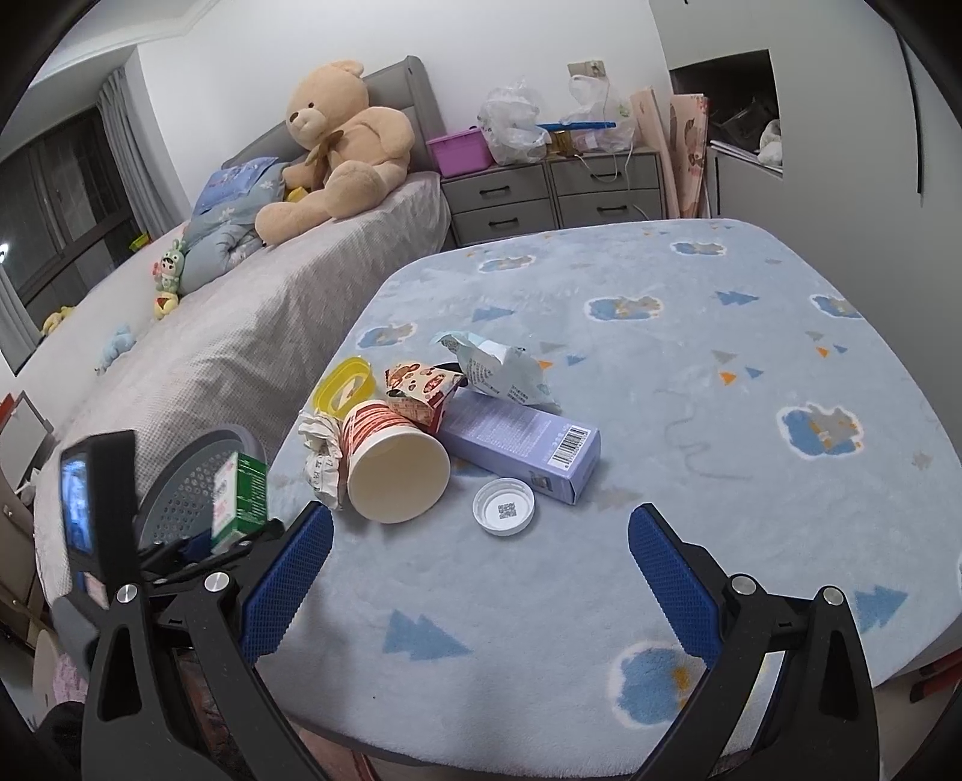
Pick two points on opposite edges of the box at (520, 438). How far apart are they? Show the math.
Actual span ≈ 5.2 cm
Edge pixels: (505, 476), (533, 407)
Span in pixels = √((533 - 505)² + (476 - 407)²) = 74 px
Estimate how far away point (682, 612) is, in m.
0.07
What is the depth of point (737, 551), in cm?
17.1
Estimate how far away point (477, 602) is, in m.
0.20
